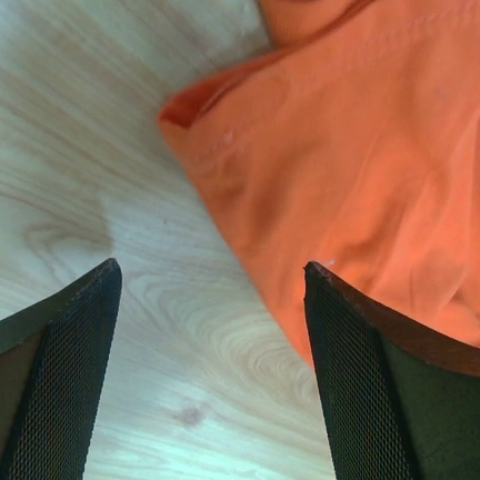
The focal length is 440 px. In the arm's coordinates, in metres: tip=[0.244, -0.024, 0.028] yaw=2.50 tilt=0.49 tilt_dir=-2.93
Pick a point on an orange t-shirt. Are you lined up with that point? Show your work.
Orange t-shirt: pixel (386, 149)
Going straight down, the gripper lands at: (192, 243)
Error right in the image ~ 0.075 m
Error up in the image ~ 0.033 m
Image right, in the arm's axes = (cos(yaw), sin(yaw)) = (cos(2.50), sin(2.50)) = (-0.801, 0.598)
Image up, in the arm's axes = (-sin(yaw), cos(yaw)) = (-0.598, -0.801)
Move = error right * image right + error up * image up = 0.075 * (-0.801, 0.598) + 0.033 * (-0.598, -0.801) = (-0.080, 0.018) m
Goal = tip + move = (0.244, -0.024) + (-0.080, 0.018) = (0.164, -0.006) m
Length of the move = sqrt((-0.080)**2 + 0.018**2) = 0.082 m
Lined up (within 0.02 m)? 0.082 >= 0.02, so no
